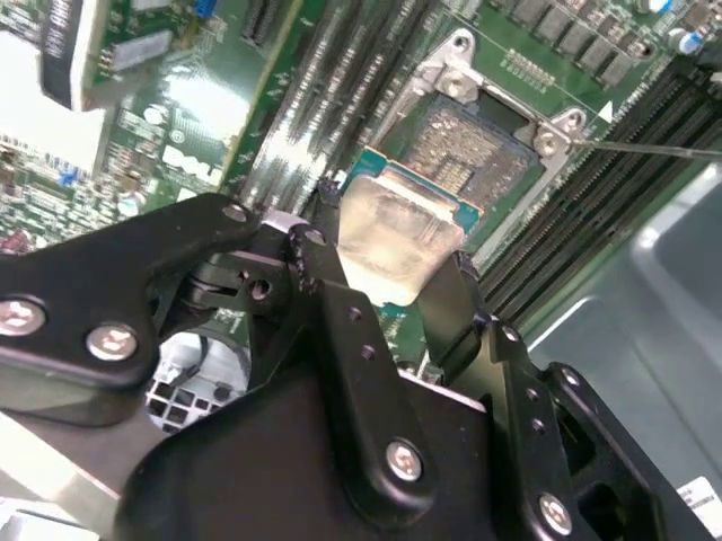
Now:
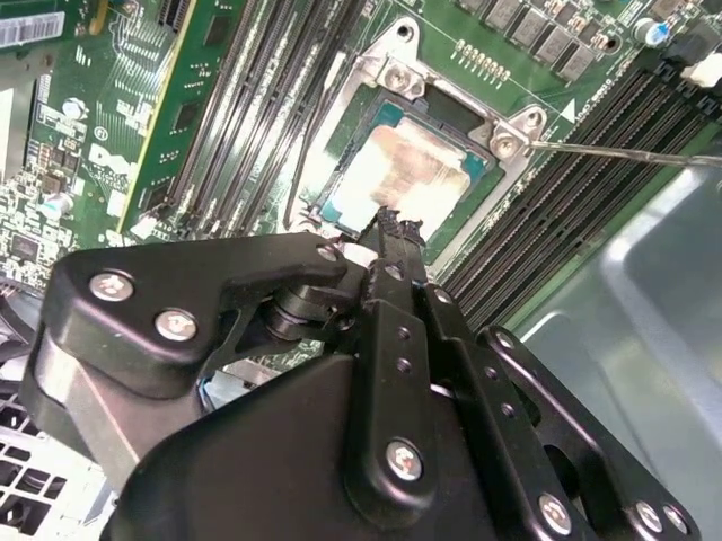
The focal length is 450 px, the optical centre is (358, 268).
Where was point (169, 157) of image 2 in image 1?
[245, 157]
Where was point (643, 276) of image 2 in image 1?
[673, 263]
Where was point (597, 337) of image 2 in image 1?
[631, 318]
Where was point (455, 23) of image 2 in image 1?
[506, 34]
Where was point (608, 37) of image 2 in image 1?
[645, 46]
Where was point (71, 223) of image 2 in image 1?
hidden
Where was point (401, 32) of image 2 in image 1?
[457, 43]
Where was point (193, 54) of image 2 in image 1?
[281, 65]
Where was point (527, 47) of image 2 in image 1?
[571, 55]
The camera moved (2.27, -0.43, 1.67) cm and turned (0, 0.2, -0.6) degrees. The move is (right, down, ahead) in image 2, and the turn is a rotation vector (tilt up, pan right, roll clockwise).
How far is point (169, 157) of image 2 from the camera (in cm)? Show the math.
Match in image 1: (245, 157)
Lens distortion: small
Without the rotation = (245, 157) rotated by (0, -0.2, 0.6) degrees = (244, 156)
Parallax in x = 244 - 169 = 75 px
Pixels from centre = 244 - 358 = -114 px
Depth = (focal length * move right - pixels from centre * move ahead) / parallax = (450 * 2.27 - (-114) * 1.67) / 75 = (1021.5 - (-190.38)) / 75 = 1211.88 / 75 = 16.2 cm
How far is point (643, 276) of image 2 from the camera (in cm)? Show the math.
Match in image 1: (673, 263)
Lens distortion: small
Without the rotation = (673, 263) rotated by (0, -0.2, 0.6) degrees = (671, 266)
Parallax in x = 671 - 643 = 28 px
Pixels from centre = 671 - 358 = 313 px
Depth = (focal length * move right - pixels from centre * move ahead) / parallax = (450 * 2.27 - 313 * 1.67) / 28 = (1021.5 - 522.71) / 28 = 498.79 / 28 = 17.8 cm
